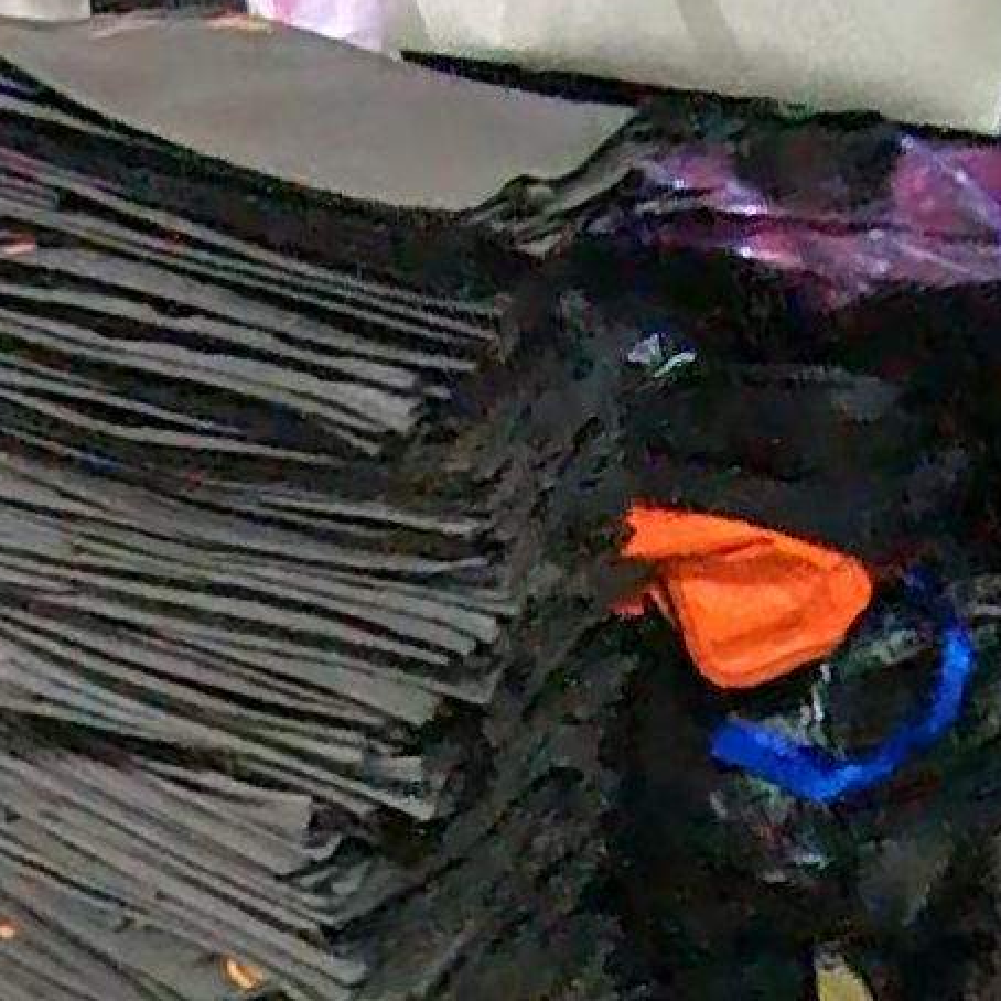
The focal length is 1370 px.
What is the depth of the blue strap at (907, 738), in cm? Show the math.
Edge pixels: (734, 769), (949, 601)
Actual size ≈ 17.6 cm
Size in the image = sqrt((949 - 734)^2 + (769 - 601)^2) = 273 px
Depth = focal length * actual size / size in the image = 1370 * 17.6 / 273 = 88.3 cm
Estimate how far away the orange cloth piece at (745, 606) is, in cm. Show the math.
Edge pixels: (622, 523), (870, 602)
Actual size ≈ 16.0 cm
Size in the image = sqrt((870 - 622)^2 + (602 - 523)^2) = 260 px
Depth = focal length * actual size / size in the image = 1370 * 16.0 / 260 = 84.3 cm
